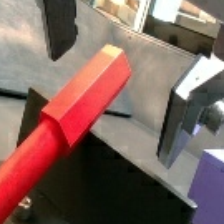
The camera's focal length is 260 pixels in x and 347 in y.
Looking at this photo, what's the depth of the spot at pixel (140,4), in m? approx. 2.829 metres
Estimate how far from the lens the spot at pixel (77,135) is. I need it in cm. approx. 12.6 centimetres
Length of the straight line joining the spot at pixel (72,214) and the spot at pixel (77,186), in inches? approx. 0.5 inches
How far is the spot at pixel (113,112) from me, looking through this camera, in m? approx. 0.541 metres
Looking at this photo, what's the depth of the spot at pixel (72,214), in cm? approx. 14.4 centimetres
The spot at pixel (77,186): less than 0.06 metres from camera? no
